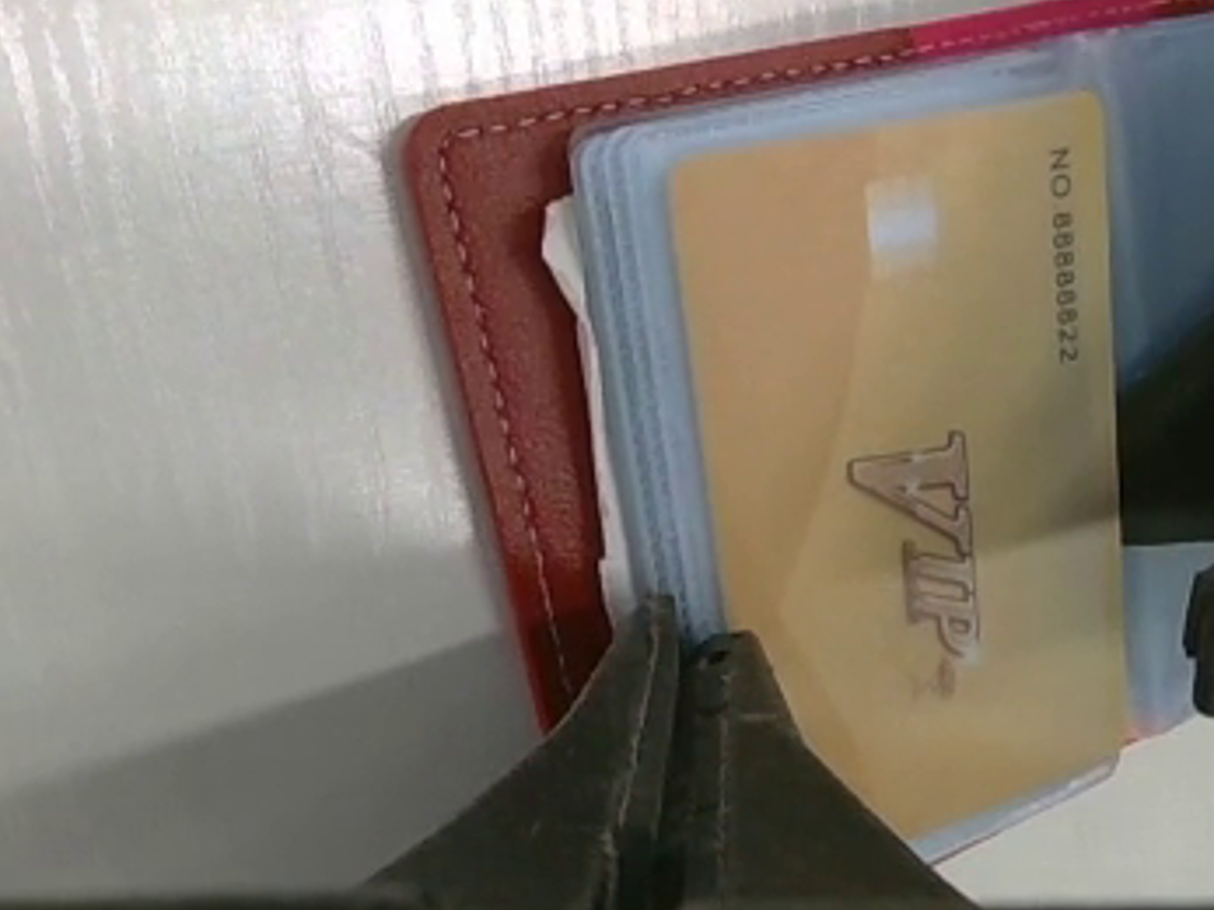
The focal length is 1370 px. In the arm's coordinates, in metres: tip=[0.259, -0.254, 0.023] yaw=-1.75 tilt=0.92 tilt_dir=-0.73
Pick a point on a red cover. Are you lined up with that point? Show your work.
Red cover: at (491, 162)
Where the gripper would land if lowered vertically: (669, 649)
Error right in the picture ≈ -0.022 m
Error up in the picture ≈ 0.053 m
Picture right, in the arm's axes = (cos(yaw), sin(yaw)) = (cos(-1.75), sin(-1.75)) = (-0.178, -0.984)
Picture up, in the arm's axes = (-sin(yaw), cos(yaw)) = (0.984, -0.178)
Move = error right × picture right + error up × picture up = -0.022 × (-0.178, -0.984) + 0.053 × (0.984, -0.178) = (0.056, 0.012) m
Target = tip + move = (0.259, -0.254) + (0.056, 0.012) = (0.315, -0.242) m
Distance to move = √(0.056² + 0.012²) = 0.057 m
Lined up (within 0.02 m)? 0.057 ≥ 0.02, so no
